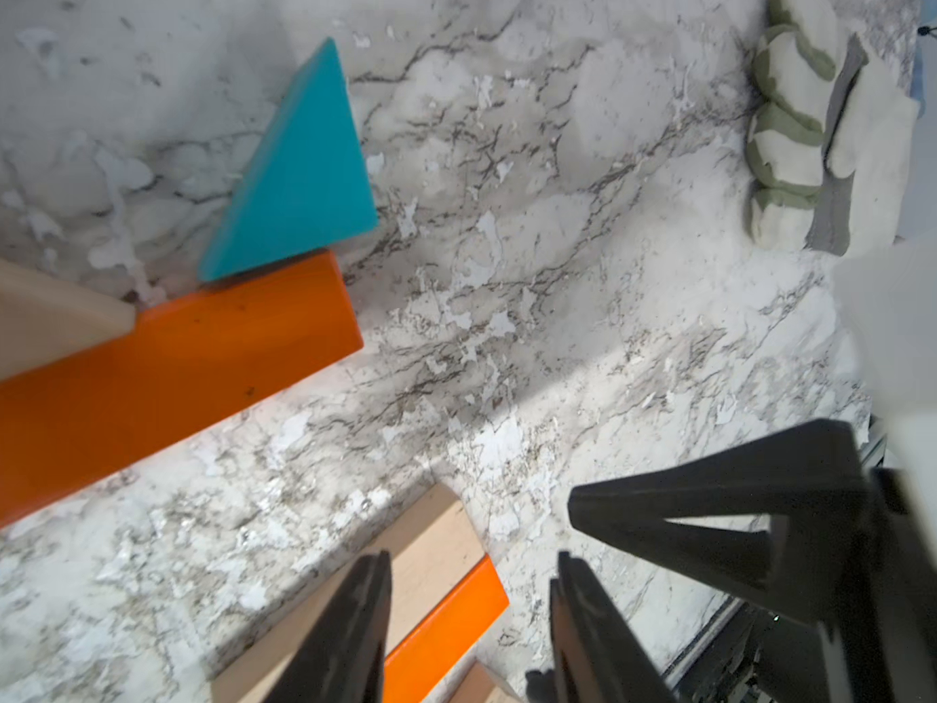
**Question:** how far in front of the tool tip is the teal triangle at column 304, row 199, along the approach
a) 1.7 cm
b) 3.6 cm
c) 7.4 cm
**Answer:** b

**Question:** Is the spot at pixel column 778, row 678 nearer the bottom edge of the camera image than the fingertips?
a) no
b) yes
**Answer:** b

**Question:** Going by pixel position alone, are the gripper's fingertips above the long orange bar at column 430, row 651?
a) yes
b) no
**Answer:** a

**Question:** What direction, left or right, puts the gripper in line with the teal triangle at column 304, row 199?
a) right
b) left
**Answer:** b

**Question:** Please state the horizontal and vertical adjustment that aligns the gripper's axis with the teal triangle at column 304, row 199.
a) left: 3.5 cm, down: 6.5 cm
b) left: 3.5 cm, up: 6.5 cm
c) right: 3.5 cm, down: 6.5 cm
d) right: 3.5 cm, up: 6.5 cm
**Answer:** b

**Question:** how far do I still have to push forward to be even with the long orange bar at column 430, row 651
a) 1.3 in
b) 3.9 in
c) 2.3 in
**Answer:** a

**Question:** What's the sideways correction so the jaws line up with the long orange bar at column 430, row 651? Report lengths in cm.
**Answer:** left: 1.2 cm

